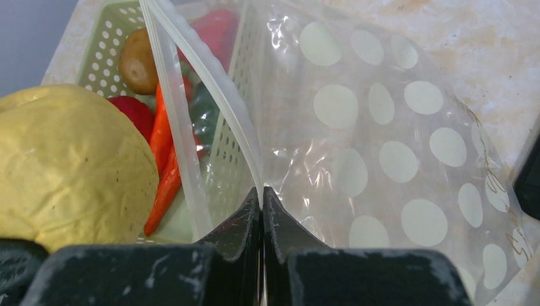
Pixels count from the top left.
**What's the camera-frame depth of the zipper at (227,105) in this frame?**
about 0.133 m

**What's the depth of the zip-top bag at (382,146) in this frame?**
about 0.285 m

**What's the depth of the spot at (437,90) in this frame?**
about 0.276 m

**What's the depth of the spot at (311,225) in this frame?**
about 0.286 m

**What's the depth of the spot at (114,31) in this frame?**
about 0.357 m

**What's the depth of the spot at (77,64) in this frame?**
about 0.461 m

